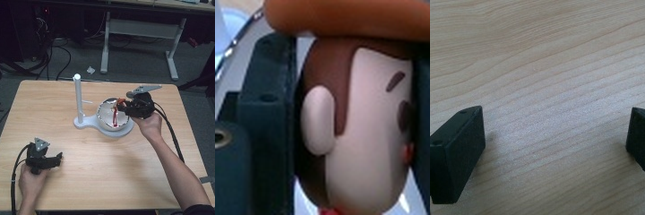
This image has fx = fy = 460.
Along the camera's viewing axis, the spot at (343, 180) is three inches out.
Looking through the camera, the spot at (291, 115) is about three inches away.
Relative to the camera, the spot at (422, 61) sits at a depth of four inches.
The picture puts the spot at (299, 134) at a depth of four inches.
